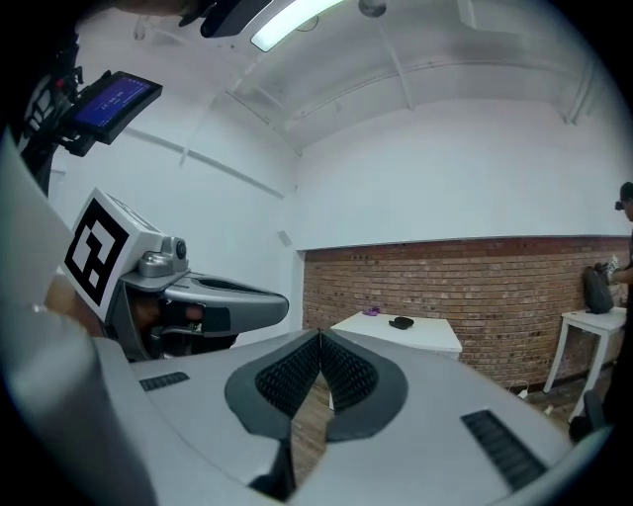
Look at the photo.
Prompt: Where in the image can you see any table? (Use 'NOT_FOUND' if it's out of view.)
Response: (424, 338)

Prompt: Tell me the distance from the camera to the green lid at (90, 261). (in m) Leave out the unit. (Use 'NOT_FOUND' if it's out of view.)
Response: NOT_FOUND

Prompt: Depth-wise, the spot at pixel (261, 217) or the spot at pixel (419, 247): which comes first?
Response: spot at pixel (419, 247)

